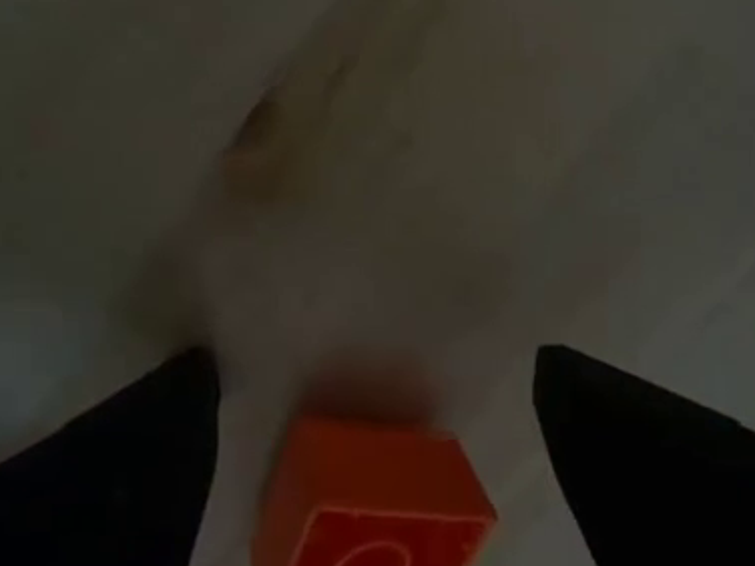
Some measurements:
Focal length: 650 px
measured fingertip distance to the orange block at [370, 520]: 0.9 in
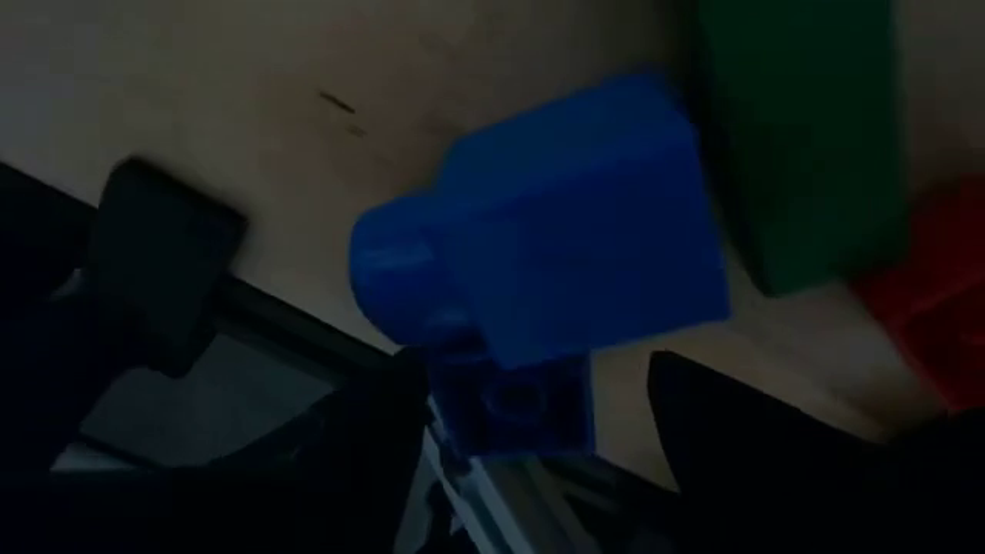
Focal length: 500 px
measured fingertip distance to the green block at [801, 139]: 2.5 in
